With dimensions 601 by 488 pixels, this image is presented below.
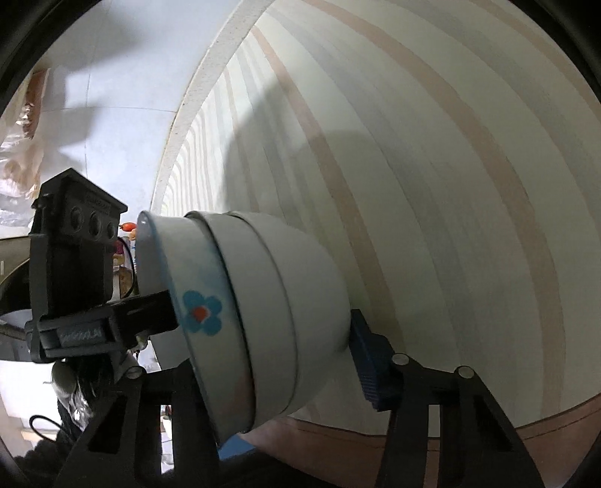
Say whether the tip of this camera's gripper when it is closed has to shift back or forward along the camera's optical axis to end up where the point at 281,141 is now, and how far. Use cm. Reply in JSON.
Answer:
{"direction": "forward", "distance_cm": 4.6}

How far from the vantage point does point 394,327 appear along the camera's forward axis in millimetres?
107

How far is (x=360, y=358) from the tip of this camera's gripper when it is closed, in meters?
0.050

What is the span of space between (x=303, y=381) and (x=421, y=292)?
0.066 metres

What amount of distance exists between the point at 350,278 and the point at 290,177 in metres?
0.088

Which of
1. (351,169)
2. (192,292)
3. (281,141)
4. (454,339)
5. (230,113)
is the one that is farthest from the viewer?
(230,113)

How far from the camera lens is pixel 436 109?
83 mm

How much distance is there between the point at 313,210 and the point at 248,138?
0.130 meters

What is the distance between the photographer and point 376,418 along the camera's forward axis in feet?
0.370

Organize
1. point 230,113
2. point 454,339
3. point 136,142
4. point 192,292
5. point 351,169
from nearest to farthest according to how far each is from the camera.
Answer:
point 192,292
point 454,339
point 351,169
point 230,113
point 136,142

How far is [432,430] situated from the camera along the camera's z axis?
0.083 metres

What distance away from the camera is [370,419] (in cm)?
11.6

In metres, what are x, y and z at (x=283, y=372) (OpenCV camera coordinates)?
(-0.006, 0.042, 0.076)

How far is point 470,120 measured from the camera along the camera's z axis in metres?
0.071

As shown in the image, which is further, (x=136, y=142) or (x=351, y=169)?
(x=136, y=142)

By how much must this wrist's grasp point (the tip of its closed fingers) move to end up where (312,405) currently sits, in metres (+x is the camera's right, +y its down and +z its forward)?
(0.008, 0.082, 0.027)

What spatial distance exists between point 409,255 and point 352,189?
1.95 inches

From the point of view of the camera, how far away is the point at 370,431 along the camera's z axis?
11.5cm

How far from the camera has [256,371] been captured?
0.068 metres

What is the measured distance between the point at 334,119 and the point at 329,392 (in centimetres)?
18.5

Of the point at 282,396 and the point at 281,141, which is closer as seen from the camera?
the point at 282,396

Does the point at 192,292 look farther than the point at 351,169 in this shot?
No

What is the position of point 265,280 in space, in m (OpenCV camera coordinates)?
(-0.012, 0.008, 0.078)

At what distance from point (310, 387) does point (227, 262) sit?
0.208 feet

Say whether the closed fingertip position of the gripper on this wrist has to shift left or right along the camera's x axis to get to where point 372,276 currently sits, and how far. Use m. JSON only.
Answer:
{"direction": "right", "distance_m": 0.036}

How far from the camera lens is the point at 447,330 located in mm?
86

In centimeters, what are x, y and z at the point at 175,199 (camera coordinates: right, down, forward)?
(-30.5, -13.7, 49.8)
